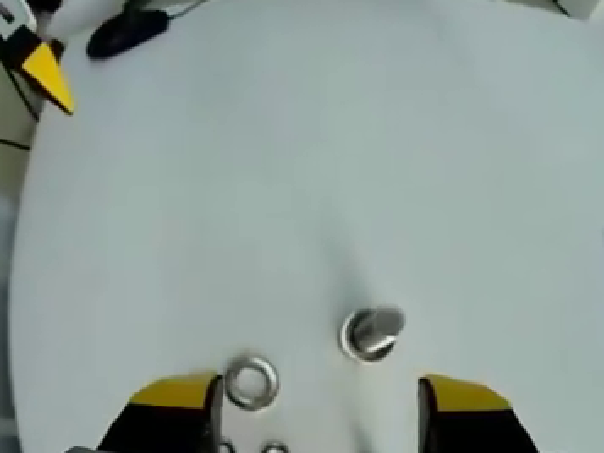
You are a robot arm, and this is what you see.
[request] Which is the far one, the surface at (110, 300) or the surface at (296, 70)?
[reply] The farther one is the surface at (296, 70).
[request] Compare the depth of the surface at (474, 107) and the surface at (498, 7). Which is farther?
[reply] That would be the surface at (498, 7).
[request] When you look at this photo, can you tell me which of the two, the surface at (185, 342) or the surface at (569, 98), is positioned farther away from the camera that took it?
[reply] I'd go with the surface at (569, 98).
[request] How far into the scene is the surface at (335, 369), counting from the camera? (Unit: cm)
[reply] It's 22.4 cm away.
